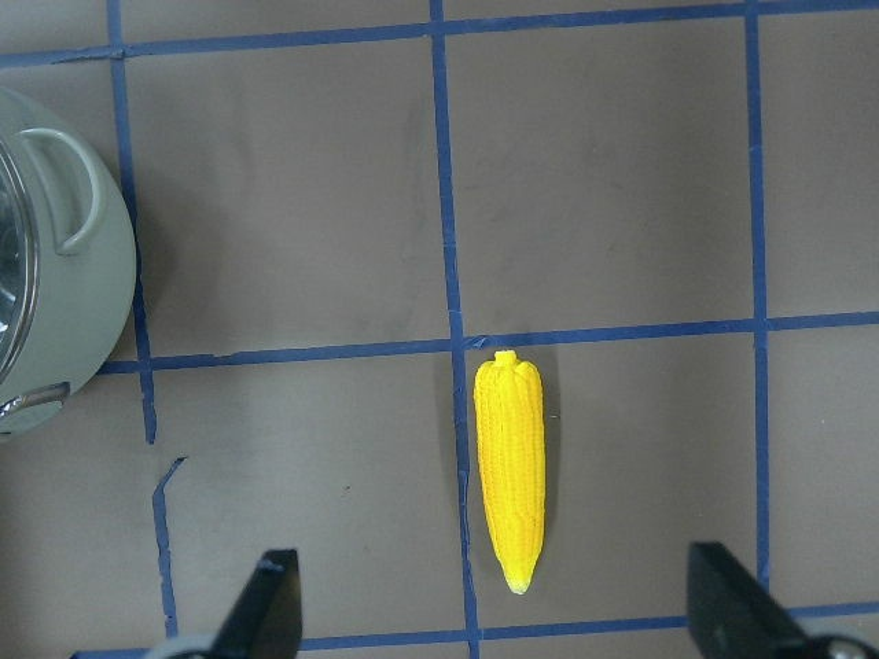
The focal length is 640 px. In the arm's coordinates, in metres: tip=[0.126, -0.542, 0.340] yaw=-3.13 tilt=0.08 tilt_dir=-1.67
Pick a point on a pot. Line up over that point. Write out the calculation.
Pot: at (69, 261)
Going straight down, the gripper lands at: (458, 395)
Gap right in the picture: about -0.233 m
Gap up in the picture: about 0.101 m
Picture right, in the arm's axes = (cos(yaw), sin(yaw)) = (cos(-3.13), sin(-3.13)) = (-1.000, -0.012)
Picture up, in the arm's axes = (-sin(yaw), cos(yaw)) = (0.012, -1.000)
Move = gap right * picture right + gap up * picture up = -0.233 * (-1.000, -0.012) + 0.101 * (0.012, -1.000) = (0.234, -0.098) m
Target = tip + move = (0.126, -0.542) + (0.234, -0.098) = (0.360, -0.640) m
Distance to move = sqrt(0.234^2 + (-0.098)^2) = 0.254 m
Already lined up (within 0.02 m)? 0.254 >= 0.02, so no
